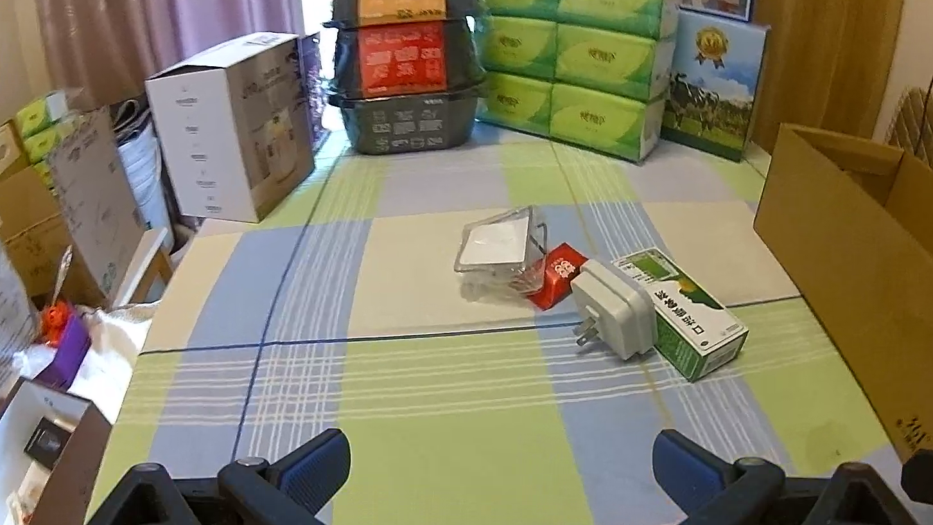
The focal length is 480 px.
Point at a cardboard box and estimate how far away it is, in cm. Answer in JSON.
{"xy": [231, 110], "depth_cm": 37.8}
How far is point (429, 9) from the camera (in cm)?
46.3
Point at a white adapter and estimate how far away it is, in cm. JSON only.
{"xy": [616, 310], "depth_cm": 30.7}
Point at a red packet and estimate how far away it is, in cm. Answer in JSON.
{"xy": [563, 261], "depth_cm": 39.0}
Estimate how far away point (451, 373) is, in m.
0.331
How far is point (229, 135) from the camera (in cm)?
39.7
